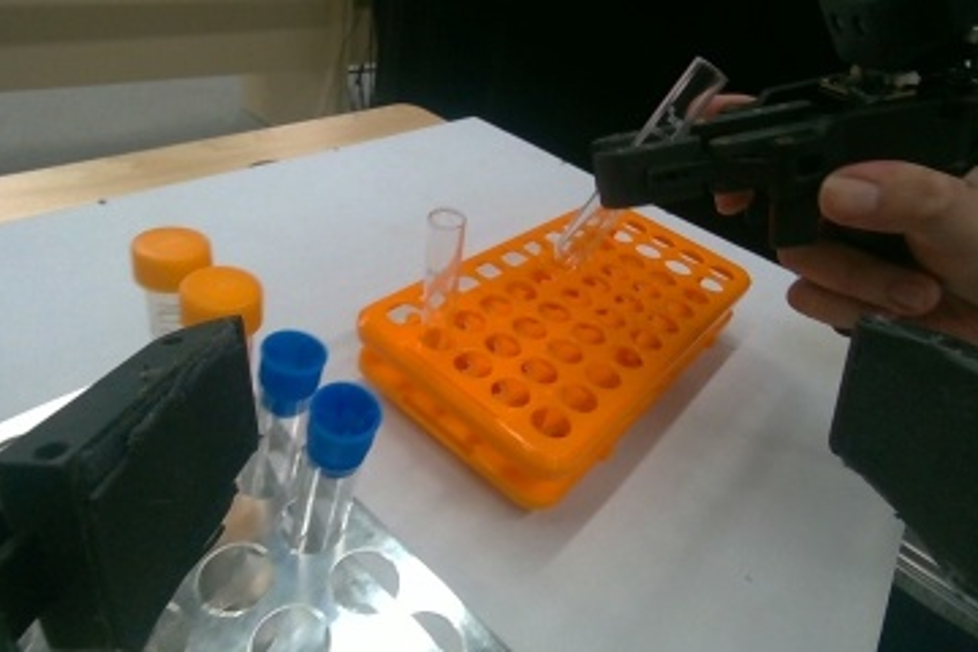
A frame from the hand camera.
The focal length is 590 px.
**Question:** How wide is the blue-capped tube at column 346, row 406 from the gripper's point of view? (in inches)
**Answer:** 0.5 inches

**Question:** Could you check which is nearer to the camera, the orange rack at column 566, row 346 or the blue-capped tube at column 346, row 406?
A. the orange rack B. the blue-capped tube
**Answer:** B.

